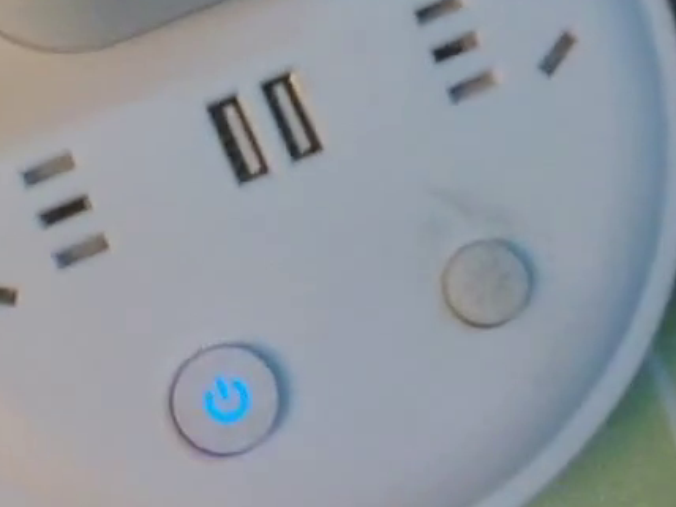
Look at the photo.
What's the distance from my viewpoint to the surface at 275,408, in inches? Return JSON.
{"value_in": 8.1}
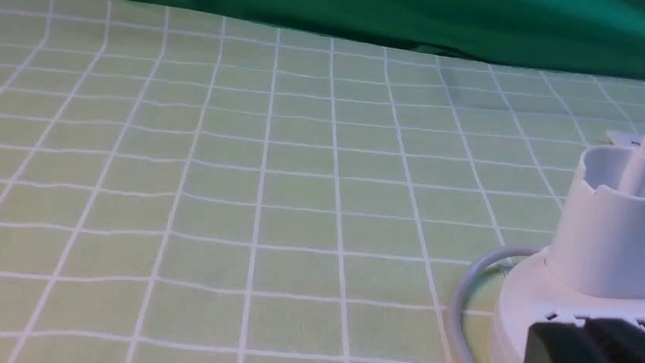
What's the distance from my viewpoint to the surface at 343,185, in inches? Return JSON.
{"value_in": 17.3}
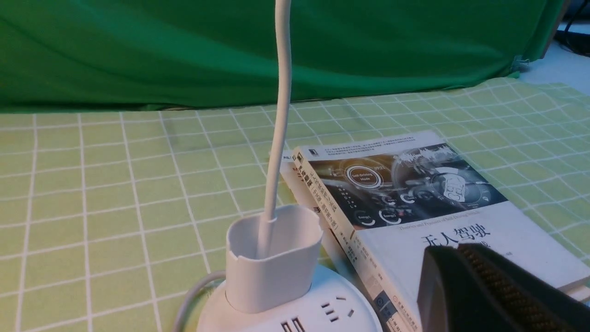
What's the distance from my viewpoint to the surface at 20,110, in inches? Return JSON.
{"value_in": 20.5}
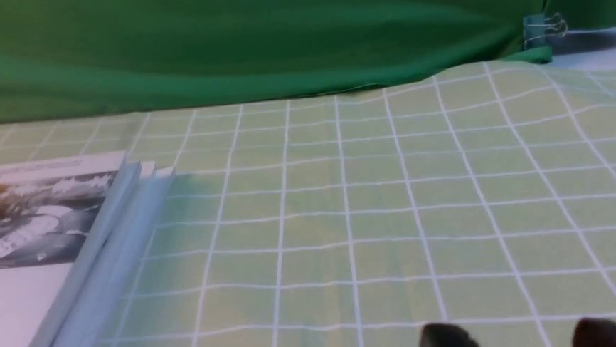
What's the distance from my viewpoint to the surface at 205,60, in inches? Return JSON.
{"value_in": 23.6}
